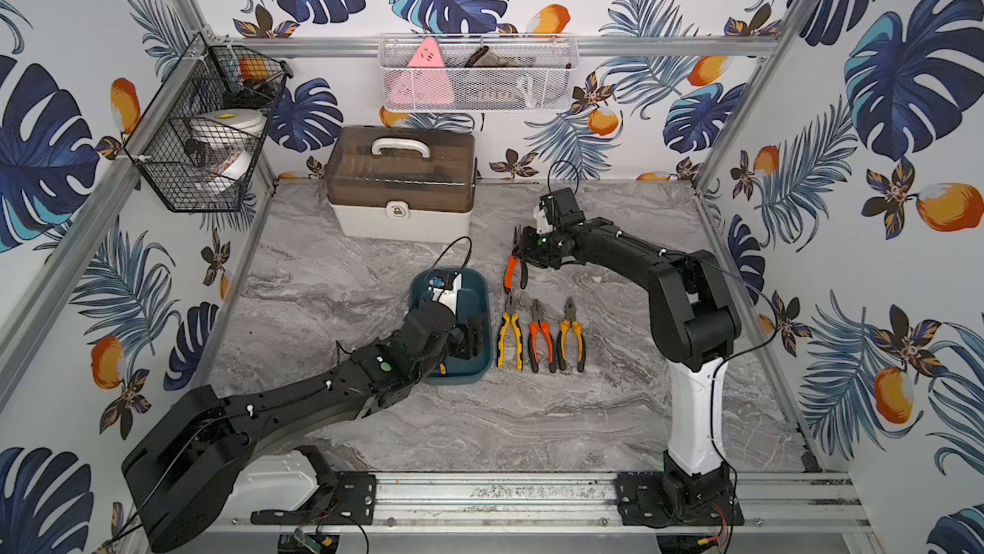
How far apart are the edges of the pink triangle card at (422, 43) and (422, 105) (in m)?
0.121
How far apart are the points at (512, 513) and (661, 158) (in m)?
0.918
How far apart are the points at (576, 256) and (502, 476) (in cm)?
40.3
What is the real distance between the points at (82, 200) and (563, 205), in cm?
76.0
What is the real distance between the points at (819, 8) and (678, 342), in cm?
76.2
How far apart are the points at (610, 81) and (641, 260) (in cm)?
55.6
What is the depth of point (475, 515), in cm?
75.1
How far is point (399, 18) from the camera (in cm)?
91.6
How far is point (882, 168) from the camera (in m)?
0.724
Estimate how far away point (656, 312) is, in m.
0.587
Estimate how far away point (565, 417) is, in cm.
85.5
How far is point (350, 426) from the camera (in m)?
0.844
